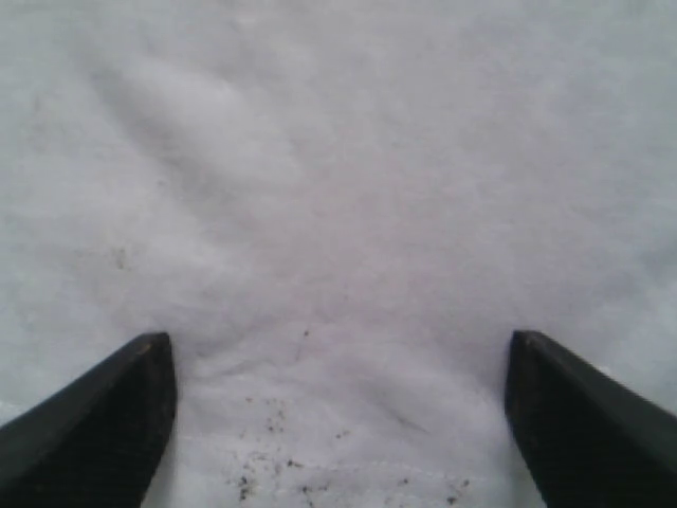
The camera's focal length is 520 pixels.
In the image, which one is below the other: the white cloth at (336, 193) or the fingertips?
the fingertips
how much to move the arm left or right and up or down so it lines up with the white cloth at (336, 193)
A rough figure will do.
left: 0 cm / up: 4 cm
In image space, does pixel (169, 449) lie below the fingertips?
yes
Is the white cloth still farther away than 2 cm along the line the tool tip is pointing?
no
